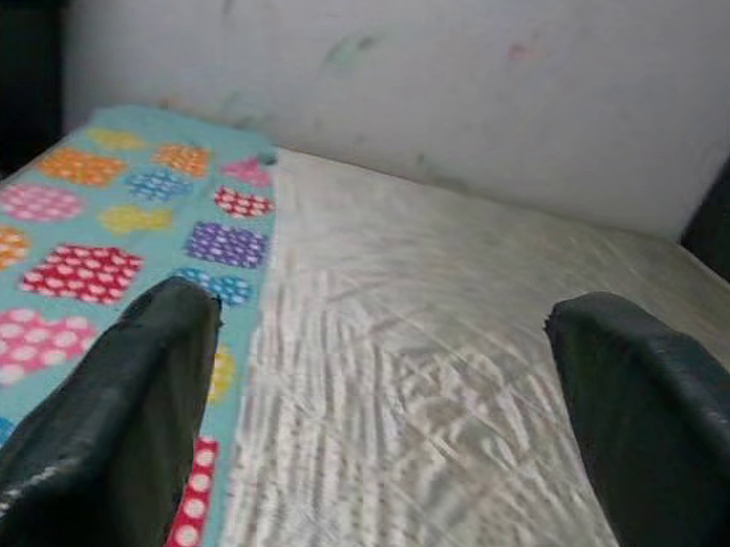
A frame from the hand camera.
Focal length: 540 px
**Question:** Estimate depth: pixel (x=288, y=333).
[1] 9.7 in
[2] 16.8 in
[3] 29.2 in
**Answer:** 3

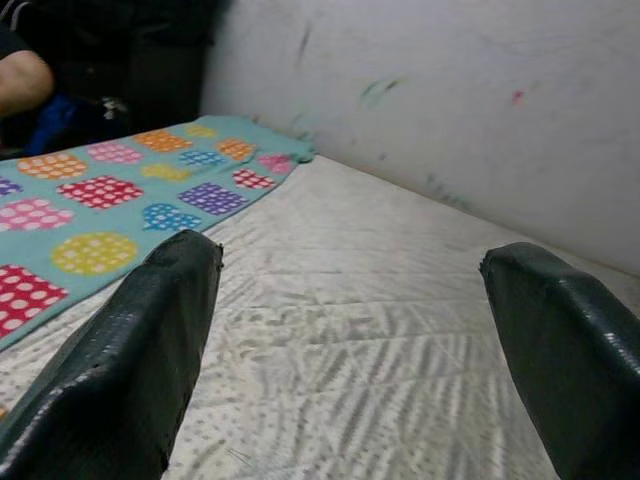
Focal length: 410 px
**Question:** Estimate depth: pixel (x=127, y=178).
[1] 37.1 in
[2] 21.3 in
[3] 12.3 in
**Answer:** 1

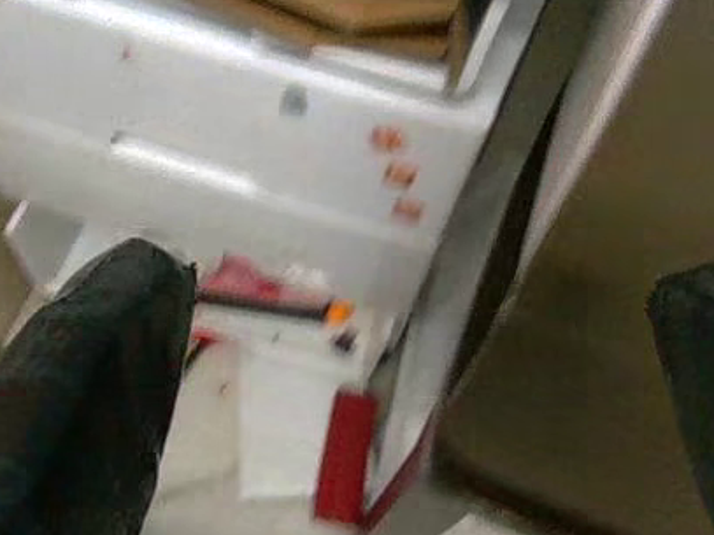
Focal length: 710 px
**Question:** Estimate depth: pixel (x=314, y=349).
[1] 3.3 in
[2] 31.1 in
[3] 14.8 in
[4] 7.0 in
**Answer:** 2

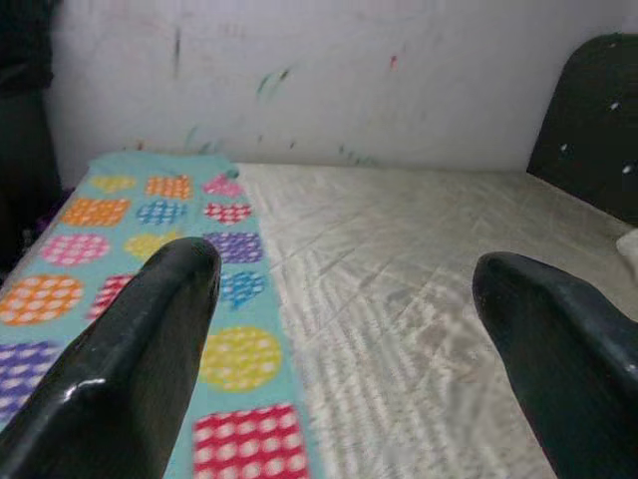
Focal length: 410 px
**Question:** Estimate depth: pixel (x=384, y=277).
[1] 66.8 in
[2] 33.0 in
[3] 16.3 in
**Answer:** 2

